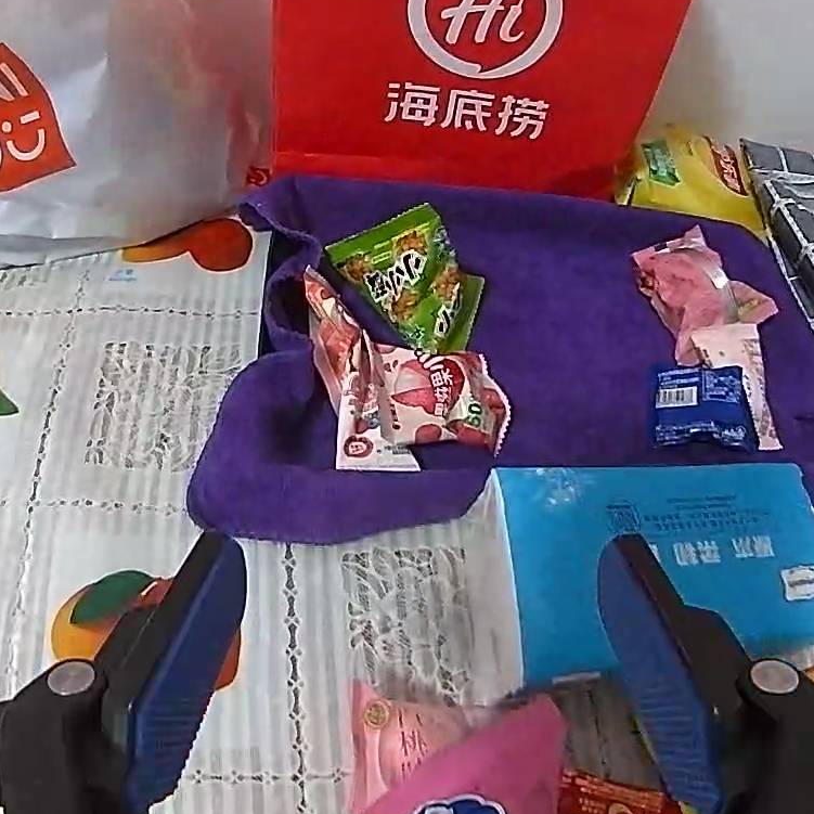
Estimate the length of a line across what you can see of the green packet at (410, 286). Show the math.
Actual size ≈ 5.3 cm
Endpoints: (374, 312), (456, 256)
Size in pixels = sqrt((456 - 374)^2 + (312 - 256)^2) = 99 px
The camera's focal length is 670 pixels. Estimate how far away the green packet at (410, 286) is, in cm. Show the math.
Distance = focal length * actual size / size in pixels = 670 * 5.3 / 99 = 35.9 cm
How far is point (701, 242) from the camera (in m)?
0.416
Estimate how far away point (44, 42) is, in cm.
24.8
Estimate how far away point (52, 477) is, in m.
0.280
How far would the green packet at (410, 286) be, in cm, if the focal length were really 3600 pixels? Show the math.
Distance = focal length * actual size / size in pixels = 3600 * 5.3 / 99 = 192.7 cm
